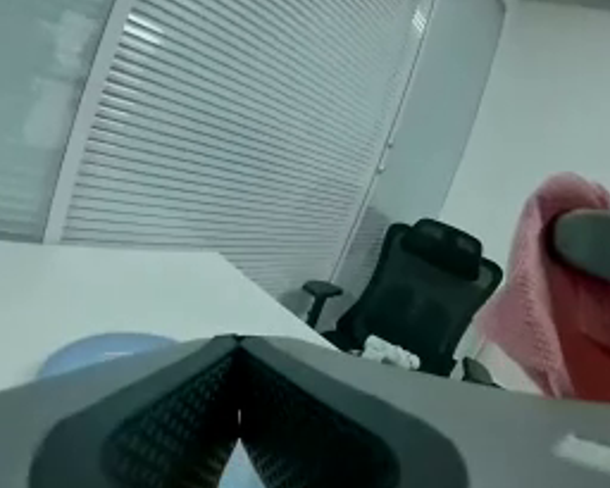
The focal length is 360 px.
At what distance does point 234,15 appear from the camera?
2.088ft

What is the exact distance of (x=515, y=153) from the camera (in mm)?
2144

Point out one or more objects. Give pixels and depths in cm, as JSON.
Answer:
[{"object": "plate", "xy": [98, 351], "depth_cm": 36.5}]

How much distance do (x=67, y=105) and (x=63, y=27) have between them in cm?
13.1

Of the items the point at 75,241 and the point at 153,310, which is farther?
the point at 75,241

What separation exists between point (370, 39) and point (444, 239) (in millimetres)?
891

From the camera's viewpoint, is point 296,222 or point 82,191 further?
point 296,222

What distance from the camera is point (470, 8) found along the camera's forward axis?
1.56 meters

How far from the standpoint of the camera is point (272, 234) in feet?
3.50

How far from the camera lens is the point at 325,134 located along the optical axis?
3.449ft

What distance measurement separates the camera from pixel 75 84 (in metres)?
0.47

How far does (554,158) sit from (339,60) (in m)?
1.82

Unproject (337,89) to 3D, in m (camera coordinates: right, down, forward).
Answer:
(0.106, -0.454, 1.006)

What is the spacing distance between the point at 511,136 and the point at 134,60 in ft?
7.63

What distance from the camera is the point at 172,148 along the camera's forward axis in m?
0.68

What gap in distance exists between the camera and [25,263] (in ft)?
1.48

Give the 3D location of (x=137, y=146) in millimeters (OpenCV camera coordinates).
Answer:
(-318, -180, 614)

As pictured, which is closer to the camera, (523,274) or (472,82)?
(523,274)
